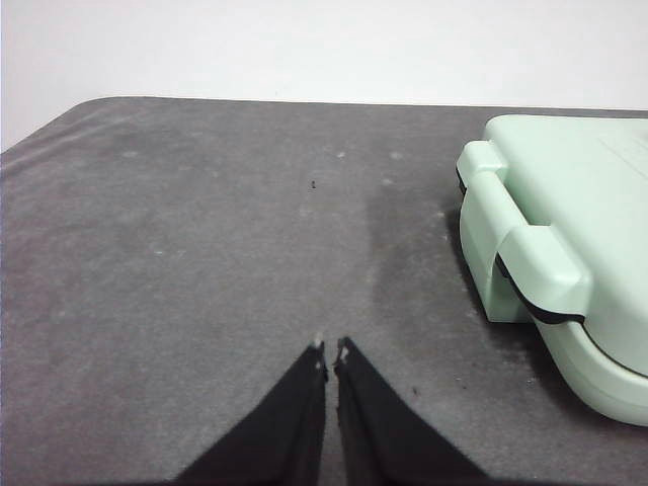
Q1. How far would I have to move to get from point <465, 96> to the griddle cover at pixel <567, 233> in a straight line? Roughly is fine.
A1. 51 cm.

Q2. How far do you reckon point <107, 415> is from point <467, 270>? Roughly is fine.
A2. 25 cm.

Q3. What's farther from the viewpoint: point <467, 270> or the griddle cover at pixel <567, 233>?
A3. Point <467, 270>.

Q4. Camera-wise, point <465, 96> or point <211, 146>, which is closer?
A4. Point <211, 146>.

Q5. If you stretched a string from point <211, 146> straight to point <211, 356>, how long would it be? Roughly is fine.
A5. 33 cm.

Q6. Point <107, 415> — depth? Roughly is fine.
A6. 24 cm.

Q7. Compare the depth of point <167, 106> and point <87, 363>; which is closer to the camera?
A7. Point <87, 363>.

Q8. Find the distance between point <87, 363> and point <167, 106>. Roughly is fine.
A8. 49 cm.

